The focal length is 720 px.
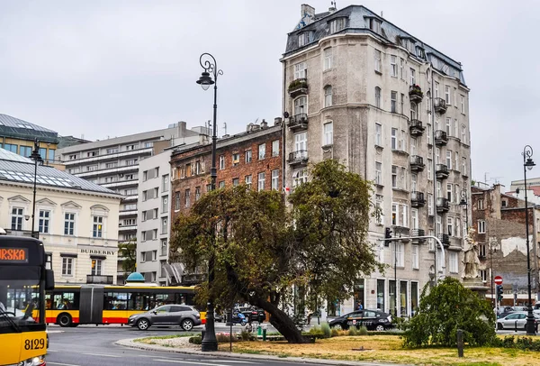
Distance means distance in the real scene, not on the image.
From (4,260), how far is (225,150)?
5815 cm

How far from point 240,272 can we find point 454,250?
43.1 meters

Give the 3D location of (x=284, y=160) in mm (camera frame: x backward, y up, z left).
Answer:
(-61469, 1966, -1272)

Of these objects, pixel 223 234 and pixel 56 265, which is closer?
pixel 223 234

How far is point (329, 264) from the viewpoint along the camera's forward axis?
96.0 feet

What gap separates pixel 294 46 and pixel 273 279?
125ft

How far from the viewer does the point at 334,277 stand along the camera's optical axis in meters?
29.1

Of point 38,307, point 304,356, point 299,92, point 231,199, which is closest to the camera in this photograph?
point 38,307

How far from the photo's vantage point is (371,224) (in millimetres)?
55438

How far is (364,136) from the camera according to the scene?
56.2 m

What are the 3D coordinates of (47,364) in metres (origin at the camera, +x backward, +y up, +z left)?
(-18.97, -4.79, 5.89)

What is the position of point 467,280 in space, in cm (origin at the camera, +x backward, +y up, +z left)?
(-5656, -770, -1557)

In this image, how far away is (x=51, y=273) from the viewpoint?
12484 mm

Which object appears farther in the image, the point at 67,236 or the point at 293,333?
the point at 67,236

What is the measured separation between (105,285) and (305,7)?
31.9 meters

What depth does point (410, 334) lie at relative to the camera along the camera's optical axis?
26.2 meters

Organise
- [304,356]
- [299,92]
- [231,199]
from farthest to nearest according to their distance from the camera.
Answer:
[299,92] > [231,199] > [304,356]

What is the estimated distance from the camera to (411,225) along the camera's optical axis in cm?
5991

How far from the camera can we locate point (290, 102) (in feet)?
202

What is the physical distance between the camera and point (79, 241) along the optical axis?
6366 cm

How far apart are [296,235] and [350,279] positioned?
3.07 m

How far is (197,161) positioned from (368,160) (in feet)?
75.4

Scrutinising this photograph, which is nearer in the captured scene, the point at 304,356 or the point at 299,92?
the point at 304,356
